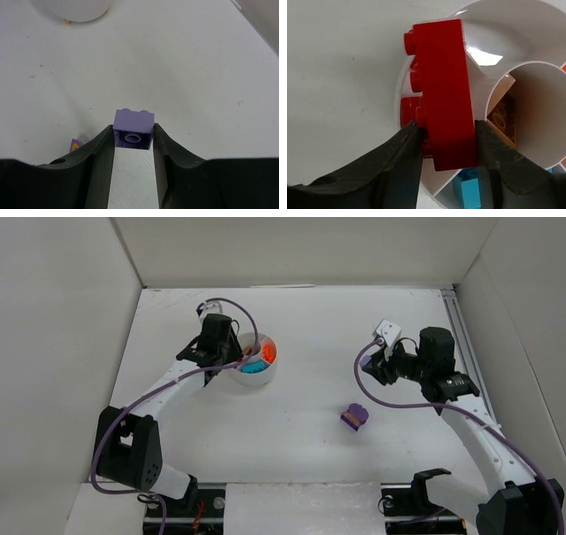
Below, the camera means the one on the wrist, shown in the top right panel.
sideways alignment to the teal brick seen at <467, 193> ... right 1.2 centimetres
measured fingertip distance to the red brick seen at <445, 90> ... 2.8 centimetres
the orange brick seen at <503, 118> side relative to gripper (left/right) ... right
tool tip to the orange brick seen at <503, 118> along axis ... 3.9 centimetres
